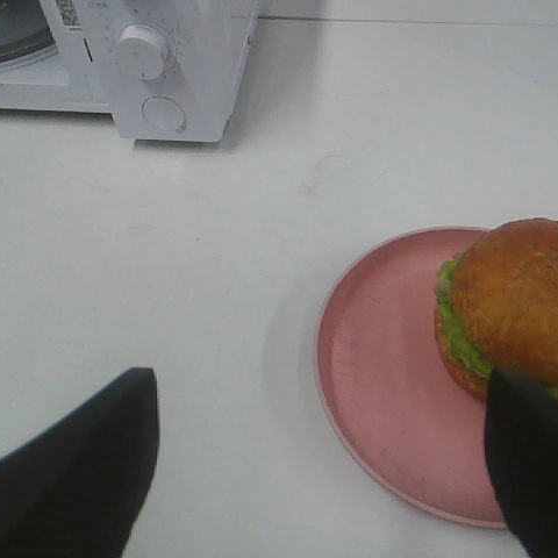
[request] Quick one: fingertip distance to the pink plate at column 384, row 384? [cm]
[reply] 26.0 centimeters.
